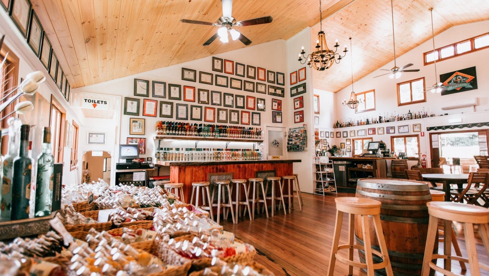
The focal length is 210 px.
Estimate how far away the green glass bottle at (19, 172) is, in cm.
85.9
